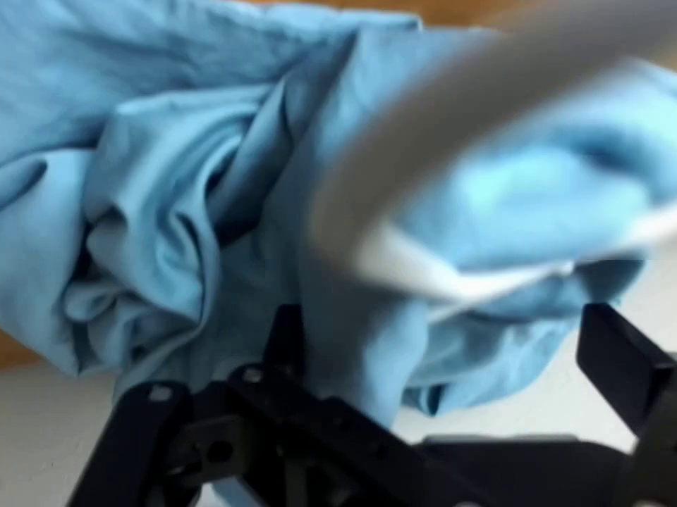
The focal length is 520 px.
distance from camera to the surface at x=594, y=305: 15.2 cm
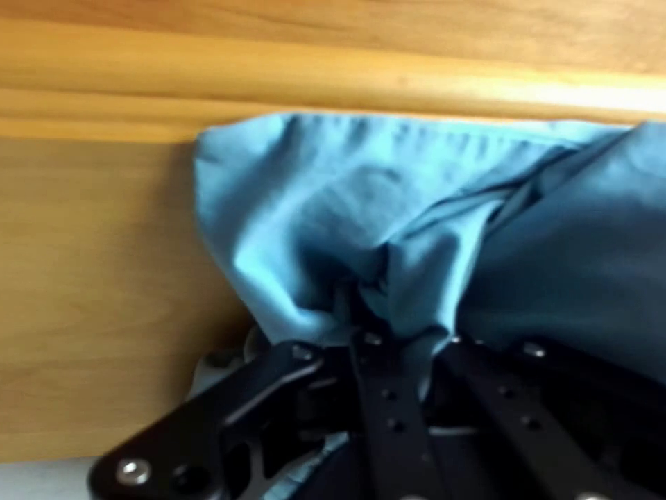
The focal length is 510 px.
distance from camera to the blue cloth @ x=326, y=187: 12.2 cm
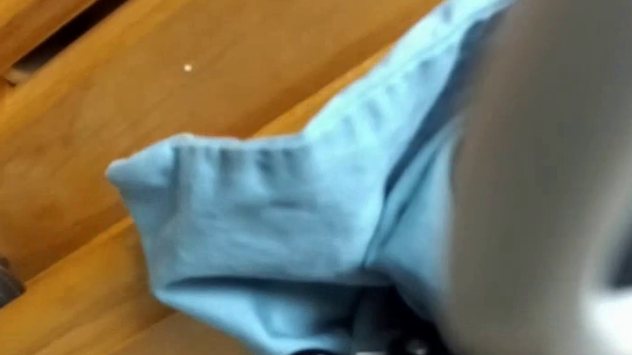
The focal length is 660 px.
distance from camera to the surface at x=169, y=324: 16.4 cm
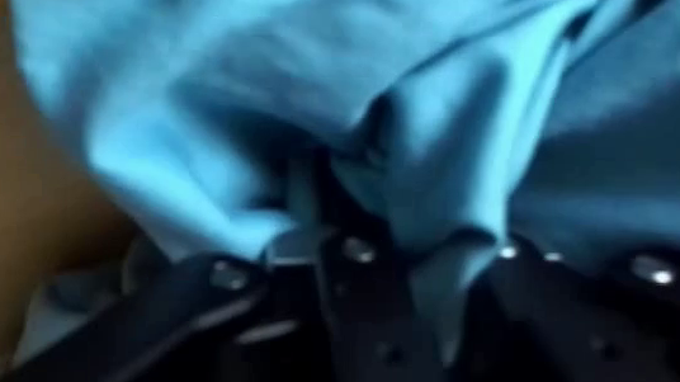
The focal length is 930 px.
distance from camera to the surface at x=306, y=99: 12.7 cm
